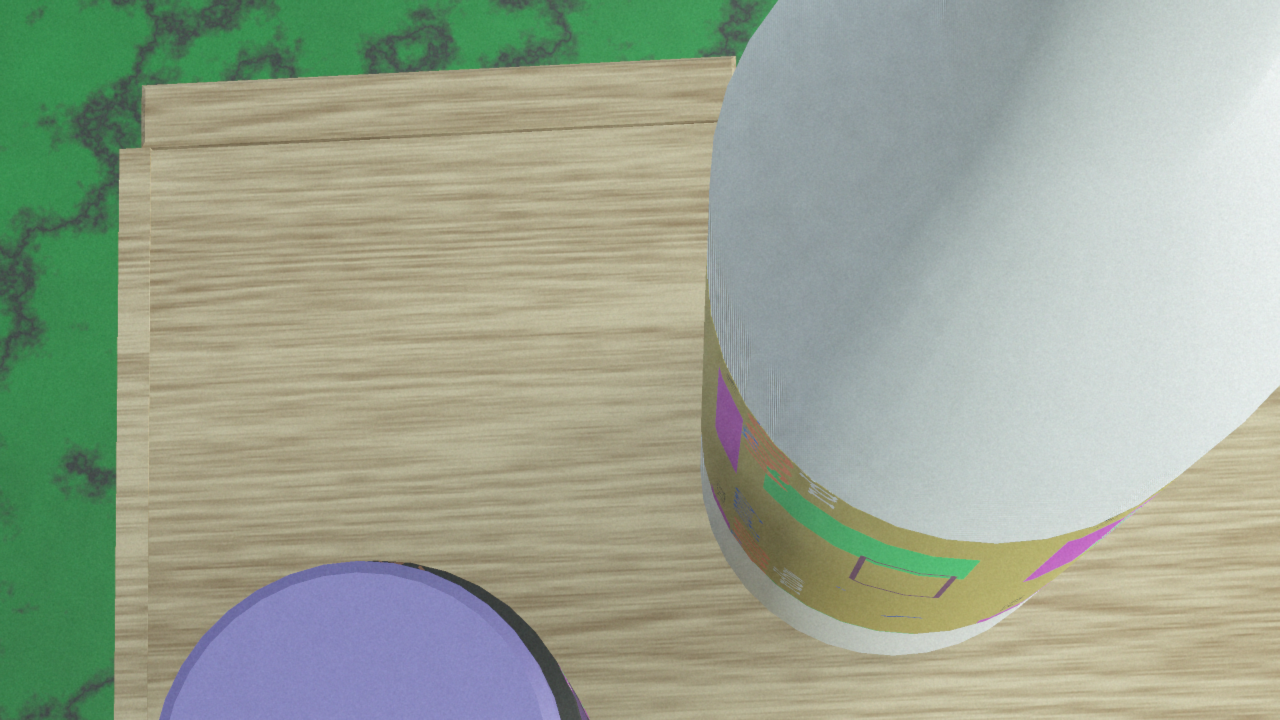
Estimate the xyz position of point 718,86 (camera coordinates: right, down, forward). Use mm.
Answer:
(17, -58, 467)

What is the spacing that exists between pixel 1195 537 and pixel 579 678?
0.126 meters

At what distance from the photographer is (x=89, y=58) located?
103.5 centimetres

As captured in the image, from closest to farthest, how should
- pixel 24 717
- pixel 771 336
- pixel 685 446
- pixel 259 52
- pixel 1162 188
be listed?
1. pixel 1162 188
2. pixel 771 336
3. pixel 685 446
4. pixel 24 717
5. pixel 259 52

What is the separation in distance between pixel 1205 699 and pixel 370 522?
0.170 metres

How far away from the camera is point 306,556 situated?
0.446 meters

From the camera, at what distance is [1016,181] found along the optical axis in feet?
0.711

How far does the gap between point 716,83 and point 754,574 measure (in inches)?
4.38

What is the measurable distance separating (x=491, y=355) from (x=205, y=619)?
0.257 feet

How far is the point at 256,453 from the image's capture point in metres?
0.451

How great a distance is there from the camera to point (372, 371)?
45.5 centimetres

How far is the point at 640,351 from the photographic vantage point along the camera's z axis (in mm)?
454

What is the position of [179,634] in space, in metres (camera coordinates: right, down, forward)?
(-0.092, 0.055, 0.443)

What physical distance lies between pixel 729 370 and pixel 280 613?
3.09 inches

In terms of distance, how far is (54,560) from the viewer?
0.981m

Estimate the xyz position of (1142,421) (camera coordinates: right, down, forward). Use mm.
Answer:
(56, 7, 248)

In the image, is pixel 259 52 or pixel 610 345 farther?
pixel 259 52

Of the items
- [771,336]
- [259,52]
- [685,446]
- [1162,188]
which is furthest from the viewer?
[259,52]

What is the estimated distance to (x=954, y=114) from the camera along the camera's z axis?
217mm

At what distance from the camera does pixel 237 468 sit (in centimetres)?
45.1

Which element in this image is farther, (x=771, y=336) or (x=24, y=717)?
(x=24, y=717)

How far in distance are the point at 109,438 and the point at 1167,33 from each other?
2.829ft
